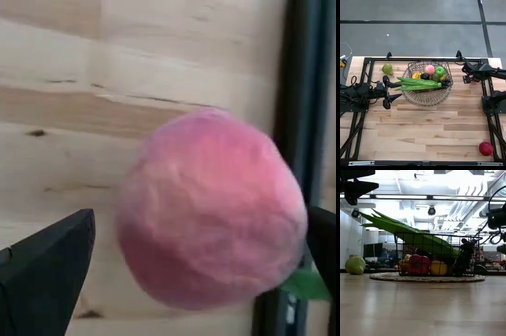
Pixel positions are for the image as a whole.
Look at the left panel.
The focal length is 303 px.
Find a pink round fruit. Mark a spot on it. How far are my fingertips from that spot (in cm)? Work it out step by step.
Where the fingertips would meet: at (204, 219), depth: about 10.9 cm
Pink round fruit: at (209, 210), depth: about 8.3 cm
Ahead = object depth - fingertip depth = 8.3 - 10.9 = -2.6 cm
Right of the fingertips: about -0.1 cm
Down from the fingertips: about -0.7 cm
Total distance = sqrt(ahead^2 + right^2 + down^2) = sqrt((-2.6)^2 + (-0.1)^2 + (-0.7)^2) = 2.7 cm
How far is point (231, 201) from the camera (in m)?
0.084
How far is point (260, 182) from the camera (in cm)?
8.6
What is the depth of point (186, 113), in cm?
15.5
